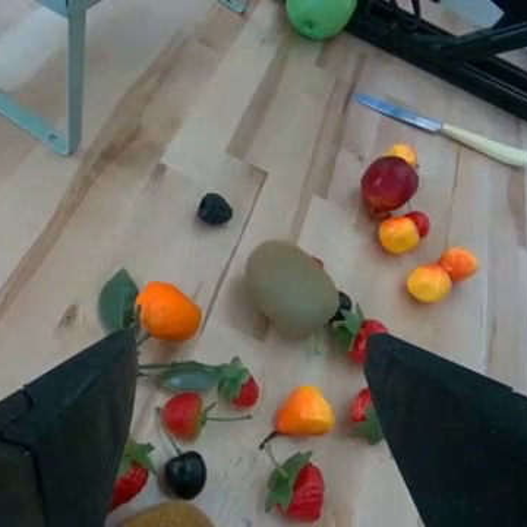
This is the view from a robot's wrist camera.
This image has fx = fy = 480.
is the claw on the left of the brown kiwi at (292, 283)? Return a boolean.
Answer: True
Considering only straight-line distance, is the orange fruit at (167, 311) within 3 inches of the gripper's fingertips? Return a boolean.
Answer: False
